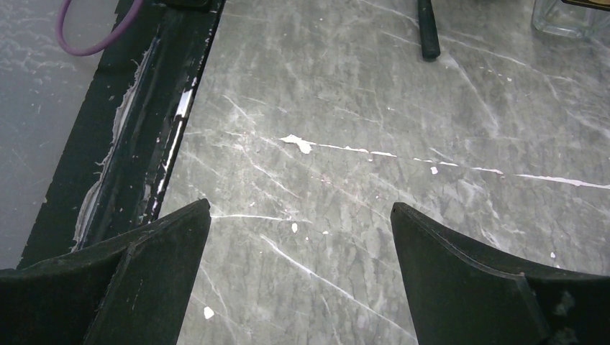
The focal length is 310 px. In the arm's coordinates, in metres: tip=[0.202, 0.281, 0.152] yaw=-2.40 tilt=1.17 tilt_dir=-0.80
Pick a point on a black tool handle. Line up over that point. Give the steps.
Black tool handle: at (429, 34)
Going straight down, the gripper lands at: (314, 237)
Gap right in the picture ≈ 0.120 m
Gap up in the picture ≈ 0.207 m
Picture right, in the arm's axes = (cos(yaw), sin(yaw)) = (cos(-2.40), sin(-2.40)) = (-0.737, -0.675)
Picture up, in the arm's axes = (-sin(yaw), cos(yaw)) = (0.675, -0.737)
Move = gap right · picture right + gap up · picture up = 0.120 · (-0.737, -0.675) + 0.207 · (0.675, -0.737) = (0.051, -0.234) m
Target = tip + move = (0.202, 0.281) + (0.051, -0.234) = (0.253, 0.047) m
Length of the move = √(0.051² + (-0.234)²) = 0.239 m
Lined up before moving (within 0.02 m)? 0.239 ≥ 0.02, so no
